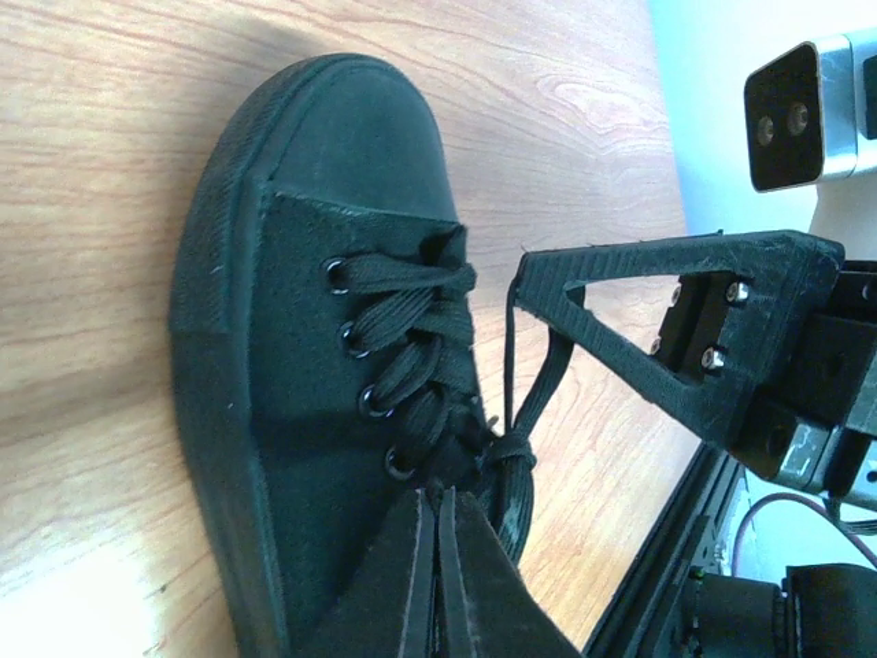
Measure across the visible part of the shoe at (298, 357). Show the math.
True span: about 7.9 cm
Endpoints: (174, 393), (467, 308)
Span in the image = sqrt((467 - 174)^2 + (393 - 308)^2) = 305 px
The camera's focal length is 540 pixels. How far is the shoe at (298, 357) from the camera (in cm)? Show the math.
Distance = focal length * true span / span in the image = 540 * 7.9 / 305 = 14.0 cm
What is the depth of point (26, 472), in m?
0.11
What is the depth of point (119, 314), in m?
0.13
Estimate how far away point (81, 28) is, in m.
0.13
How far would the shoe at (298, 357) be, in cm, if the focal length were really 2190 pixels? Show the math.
Distance = focal length * true span / span in the image = 2190 * 7.9 / 305 = 56.7 cm
